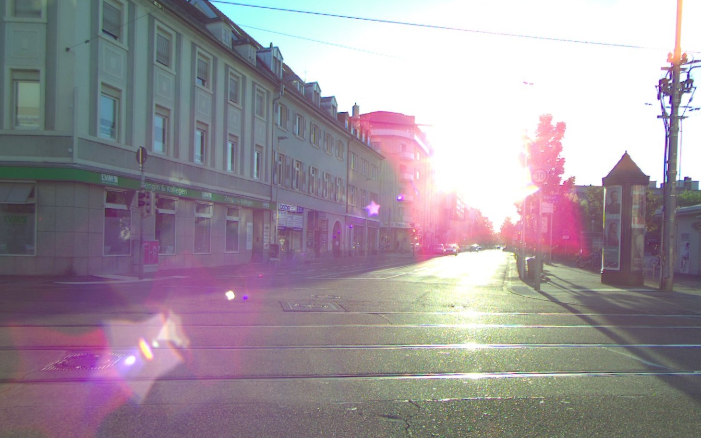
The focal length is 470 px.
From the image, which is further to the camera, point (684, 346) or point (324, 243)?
point (324, 243)

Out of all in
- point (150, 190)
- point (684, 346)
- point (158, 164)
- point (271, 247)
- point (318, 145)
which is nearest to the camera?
point (684, 346)

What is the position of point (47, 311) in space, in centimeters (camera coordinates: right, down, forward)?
(-524, 153, 775)

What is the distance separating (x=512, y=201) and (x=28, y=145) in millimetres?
30307

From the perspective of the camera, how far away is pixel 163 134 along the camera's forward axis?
21.1m

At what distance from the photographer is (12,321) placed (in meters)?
6.78

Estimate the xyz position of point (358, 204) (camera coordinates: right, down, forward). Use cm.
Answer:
(74, -143, 4950)

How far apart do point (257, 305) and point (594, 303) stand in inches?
308

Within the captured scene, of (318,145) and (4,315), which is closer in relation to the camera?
(4,315)

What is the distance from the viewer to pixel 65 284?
1227 cm

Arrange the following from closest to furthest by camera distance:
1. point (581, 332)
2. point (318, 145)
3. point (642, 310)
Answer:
point (581, 332) → point (642, 310) → point (318, 145)

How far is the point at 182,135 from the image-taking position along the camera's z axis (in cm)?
2208

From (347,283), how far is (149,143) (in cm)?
1136

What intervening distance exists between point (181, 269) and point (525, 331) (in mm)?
15722

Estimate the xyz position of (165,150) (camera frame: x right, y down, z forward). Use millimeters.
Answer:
(-8451, -3006, 21157)

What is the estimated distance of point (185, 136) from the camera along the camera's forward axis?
22.4 metres

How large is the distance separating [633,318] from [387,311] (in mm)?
4597

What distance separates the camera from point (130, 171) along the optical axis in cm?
1891

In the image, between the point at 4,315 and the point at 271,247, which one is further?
the point at 271,247

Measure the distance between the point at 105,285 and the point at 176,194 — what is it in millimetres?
9980

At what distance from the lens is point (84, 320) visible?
23.0 feet

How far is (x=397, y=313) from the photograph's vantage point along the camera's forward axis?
879 cm

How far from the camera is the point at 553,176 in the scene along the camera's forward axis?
25.5 metres
